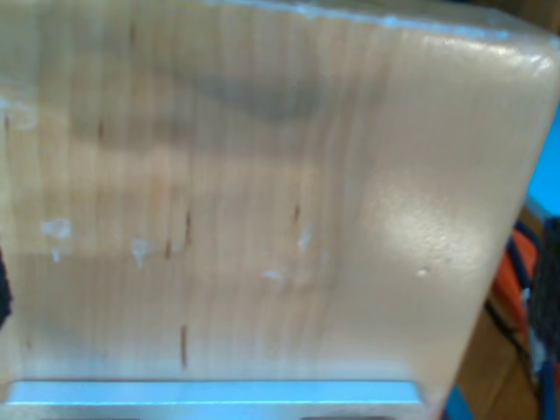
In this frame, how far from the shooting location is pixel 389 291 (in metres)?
0.155

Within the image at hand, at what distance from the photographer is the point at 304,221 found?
0.140 meters

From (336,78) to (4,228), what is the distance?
0.087m

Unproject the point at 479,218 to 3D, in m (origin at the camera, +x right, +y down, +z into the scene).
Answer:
(0.053, 0.003, 0.147)

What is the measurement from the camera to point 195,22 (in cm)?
11.3

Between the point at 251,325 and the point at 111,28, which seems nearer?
the point at 111,28

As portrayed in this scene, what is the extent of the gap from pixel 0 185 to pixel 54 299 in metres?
0.034

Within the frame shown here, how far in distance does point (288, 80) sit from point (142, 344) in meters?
0.086

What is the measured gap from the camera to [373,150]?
0.133 metres

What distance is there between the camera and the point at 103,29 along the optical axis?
0.111 metres

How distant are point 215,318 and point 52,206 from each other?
5.3 centimetres

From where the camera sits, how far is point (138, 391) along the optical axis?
160mm

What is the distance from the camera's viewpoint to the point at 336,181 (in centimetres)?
13.6

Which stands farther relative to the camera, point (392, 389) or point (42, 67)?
point (392, 389)

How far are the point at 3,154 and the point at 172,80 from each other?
0.138 ft

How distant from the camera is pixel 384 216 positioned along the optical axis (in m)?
0.143

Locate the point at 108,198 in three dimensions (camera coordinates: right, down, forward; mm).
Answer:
(-43, -2, 130)

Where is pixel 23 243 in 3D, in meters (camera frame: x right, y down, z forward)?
(-0.065, 0.009, 0.133)

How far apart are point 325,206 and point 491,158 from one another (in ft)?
0.144

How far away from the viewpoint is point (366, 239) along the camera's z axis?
0.145 m
